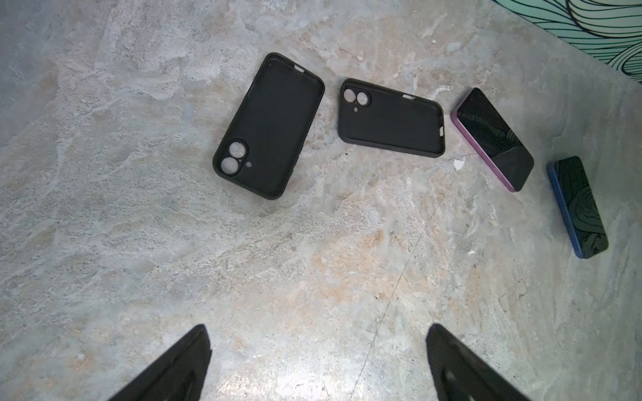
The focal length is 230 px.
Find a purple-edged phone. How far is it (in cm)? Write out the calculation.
Location: (478, 120)
Endpoints: (462, 101), (526, 179)
Apparent size = √((526 - 462)² + (179 - 101)²) = 101 px
Real size ≈ 14.5 cm
Depth = focal length × real size / apparent size = 230 × 14.5 / 101 = 33.0 cm
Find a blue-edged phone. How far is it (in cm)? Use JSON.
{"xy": [571, 188], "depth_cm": 35.3}
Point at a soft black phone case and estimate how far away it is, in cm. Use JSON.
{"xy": [400, 124], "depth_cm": 29.3}
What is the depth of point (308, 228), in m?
0.24
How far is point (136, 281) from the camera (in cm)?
19.4
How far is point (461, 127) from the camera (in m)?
0.32
